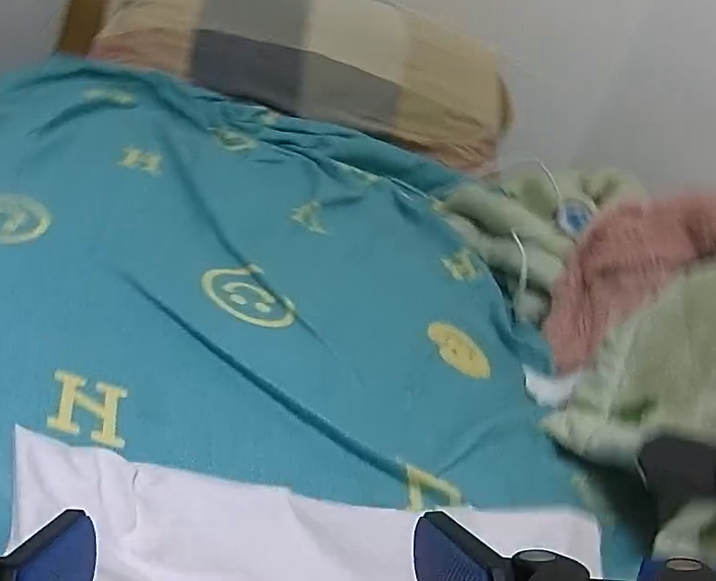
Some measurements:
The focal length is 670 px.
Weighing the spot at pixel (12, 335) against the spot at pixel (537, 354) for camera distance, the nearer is the spot at pixel (12, 335).
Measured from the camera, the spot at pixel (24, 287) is 41 centimeters away.
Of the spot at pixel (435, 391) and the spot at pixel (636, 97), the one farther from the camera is the spot at pixel (636, 97).
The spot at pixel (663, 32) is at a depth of 132 centimeters.
